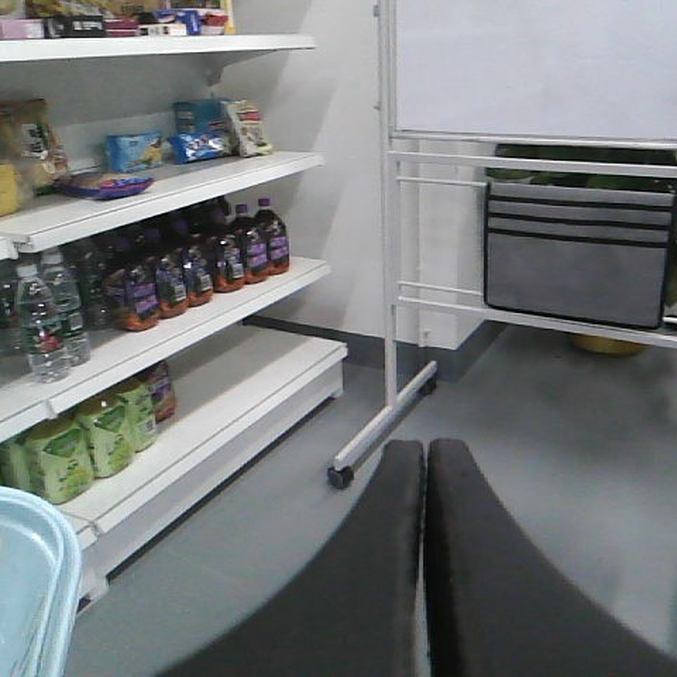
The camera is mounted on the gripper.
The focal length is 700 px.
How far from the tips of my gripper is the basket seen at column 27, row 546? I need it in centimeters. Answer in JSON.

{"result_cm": 35.5}

